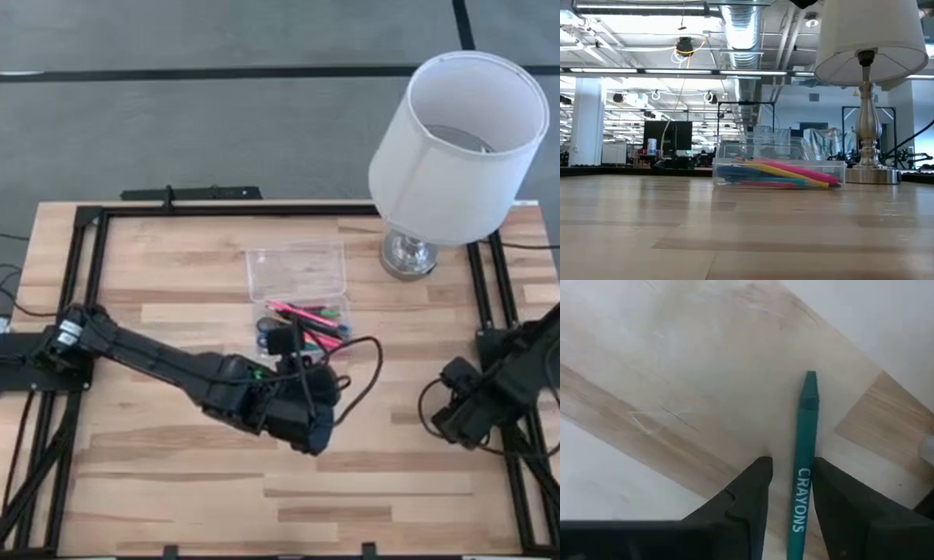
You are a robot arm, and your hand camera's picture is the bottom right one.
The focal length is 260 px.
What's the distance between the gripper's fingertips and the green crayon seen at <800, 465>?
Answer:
0.9 cm.
